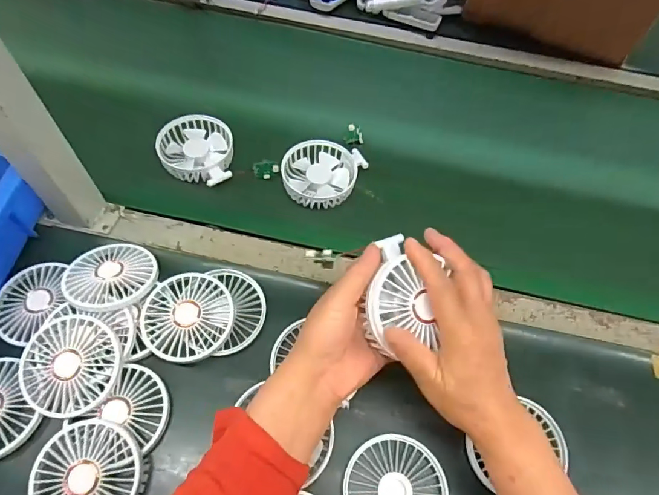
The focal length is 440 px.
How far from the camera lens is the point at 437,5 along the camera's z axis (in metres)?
0.709

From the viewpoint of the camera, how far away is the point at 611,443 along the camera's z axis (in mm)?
410

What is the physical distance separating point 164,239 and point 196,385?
0.168 meters

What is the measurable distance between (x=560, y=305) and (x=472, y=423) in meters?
0.217

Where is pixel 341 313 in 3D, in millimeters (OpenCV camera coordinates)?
(9, 50, 332)

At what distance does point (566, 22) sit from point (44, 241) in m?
0.757

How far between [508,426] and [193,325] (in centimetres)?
28.8

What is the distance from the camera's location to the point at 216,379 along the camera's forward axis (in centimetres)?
42.8

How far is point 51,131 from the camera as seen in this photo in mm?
402

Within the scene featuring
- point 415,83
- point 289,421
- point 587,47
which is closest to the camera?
point 289,421

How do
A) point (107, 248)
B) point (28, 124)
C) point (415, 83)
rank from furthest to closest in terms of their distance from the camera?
1. point (415, 83)
2. point (107, 248)
3. point (28, 124)

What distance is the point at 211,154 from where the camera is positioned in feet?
1.782

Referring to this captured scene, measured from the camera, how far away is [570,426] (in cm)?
41.5

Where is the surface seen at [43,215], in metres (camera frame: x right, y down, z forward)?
(-0.321, -0.036, 0.493)

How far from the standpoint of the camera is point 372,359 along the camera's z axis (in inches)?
14.25

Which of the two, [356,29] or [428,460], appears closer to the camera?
[428,460]

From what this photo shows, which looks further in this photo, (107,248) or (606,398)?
(107,248)

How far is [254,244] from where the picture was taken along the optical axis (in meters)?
0.499

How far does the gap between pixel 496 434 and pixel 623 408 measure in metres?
0.189

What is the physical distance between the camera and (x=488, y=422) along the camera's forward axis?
324mm

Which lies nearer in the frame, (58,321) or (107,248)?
(58,321)

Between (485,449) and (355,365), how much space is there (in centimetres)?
11.3

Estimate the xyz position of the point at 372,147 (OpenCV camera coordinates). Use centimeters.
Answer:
(8.2, -19.1, 83.7)
